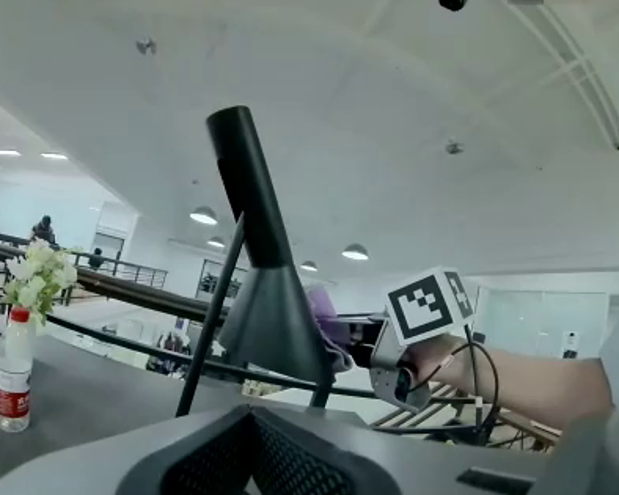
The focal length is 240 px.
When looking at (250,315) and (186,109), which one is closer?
(250,315)

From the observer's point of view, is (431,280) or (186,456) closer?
(186,456)

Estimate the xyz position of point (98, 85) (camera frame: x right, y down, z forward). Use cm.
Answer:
(-210.1, -188.8, 170.7)

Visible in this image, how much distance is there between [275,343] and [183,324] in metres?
7.511

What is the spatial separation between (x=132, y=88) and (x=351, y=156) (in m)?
3.079

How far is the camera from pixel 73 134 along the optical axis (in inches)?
68.85

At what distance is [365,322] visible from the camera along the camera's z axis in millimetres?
281

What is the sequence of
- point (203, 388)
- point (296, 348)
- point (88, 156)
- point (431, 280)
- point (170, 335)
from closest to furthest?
point (296, 348) → point (431, 280) → point (203, 388) → point (88, 156) → point (170, 335)

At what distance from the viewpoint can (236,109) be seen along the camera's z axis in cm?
18.9

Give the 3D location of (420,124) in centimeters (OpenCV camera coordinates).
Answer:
(140.9, -152.9, 284.9)

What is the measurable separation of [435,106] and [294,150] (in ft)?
6.652

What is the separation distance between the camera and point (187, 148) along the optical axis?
3.582m

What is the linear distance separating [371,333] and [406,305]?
0.060 meters

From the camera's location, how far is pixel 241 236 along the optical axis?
0.207m

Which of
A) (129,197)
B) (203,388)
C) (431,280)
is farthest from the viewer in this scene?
(129,197)

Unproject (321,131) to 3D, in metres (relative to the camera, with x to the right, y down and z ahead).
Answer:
(0.206, -1.628, 3.281)

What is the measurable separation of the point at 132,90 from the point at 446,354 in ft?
11.780

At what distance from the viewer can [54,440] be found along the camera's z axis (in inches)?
6.34

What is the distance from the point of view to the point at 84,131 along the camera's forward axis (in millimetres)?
1872

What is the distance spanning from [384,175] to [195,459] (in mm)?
4148

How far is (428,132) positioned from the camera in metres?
2.917

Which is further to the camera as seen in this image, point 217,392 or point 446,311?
point 217,392

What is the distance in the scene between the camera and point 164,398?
1.524ft
